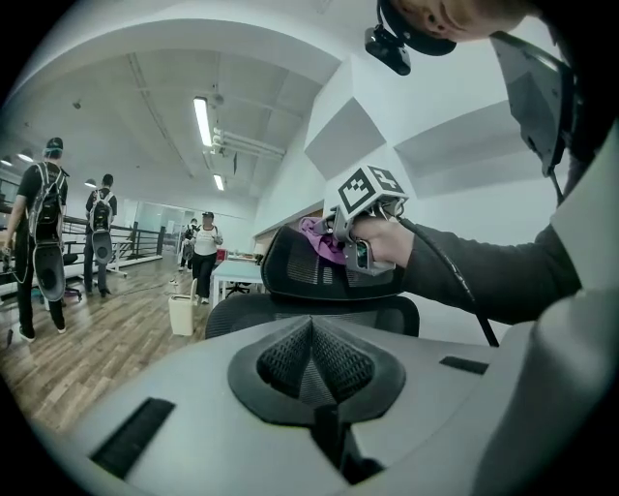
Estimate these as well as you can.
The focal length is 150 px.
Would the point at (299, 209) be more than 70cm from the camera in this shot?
Yes
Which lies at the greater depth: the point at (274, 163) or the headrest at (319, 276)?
The point at (274, 163)
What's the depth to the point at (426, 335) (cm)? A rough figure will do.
36cm
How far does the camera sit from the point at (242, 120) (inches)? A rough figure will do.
79in
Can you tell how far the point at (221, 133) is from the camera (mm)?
1895mm
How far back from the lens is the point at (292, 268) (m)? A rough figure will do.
0.28m
